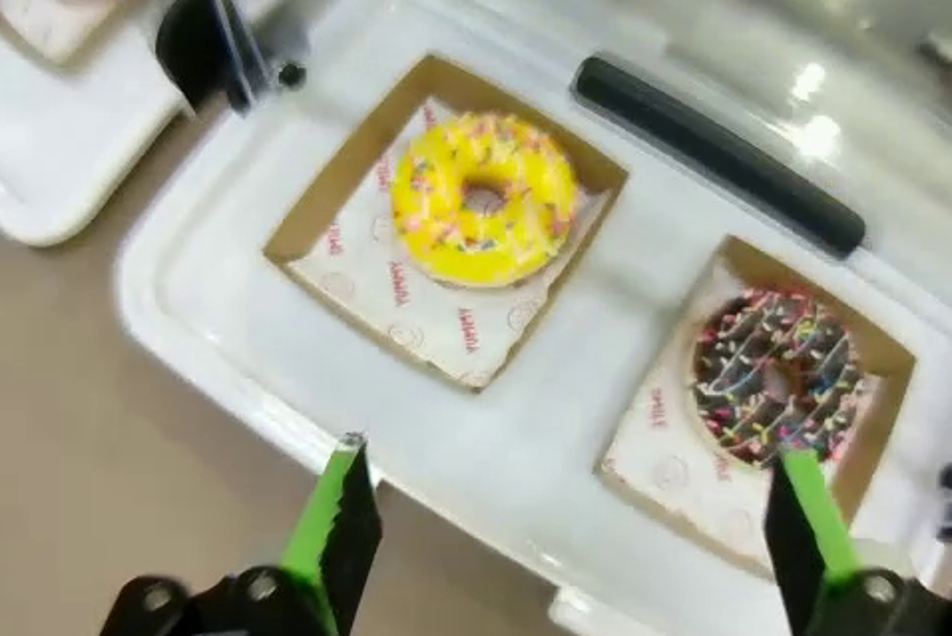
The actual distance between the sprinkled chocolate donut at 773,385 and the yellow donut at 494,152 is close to 7 inches.
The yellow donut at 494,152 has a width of 4 inches.
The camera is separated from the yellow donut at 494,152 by 14 inches.
